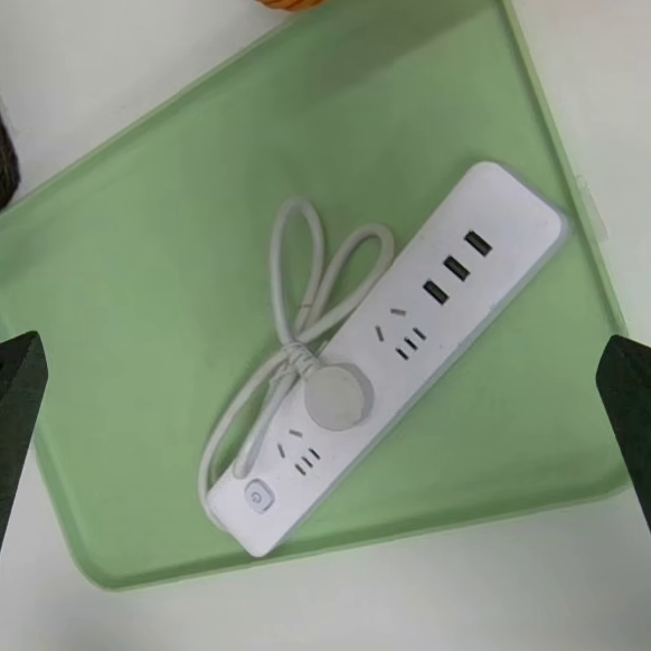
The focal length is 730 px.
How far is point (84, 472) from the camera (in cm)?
50.8
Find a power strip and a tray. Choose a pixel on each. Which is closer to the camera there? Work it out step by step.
Power strip: at (491, 234), depth ≈ 31.2 cm
Tray: at (381, 94), depth ≈ 35.6 cm
Comparison: 31.2 < 35.6
Closer: power strip
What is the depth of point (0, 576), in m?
0.58
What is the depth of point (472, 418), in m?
0.36
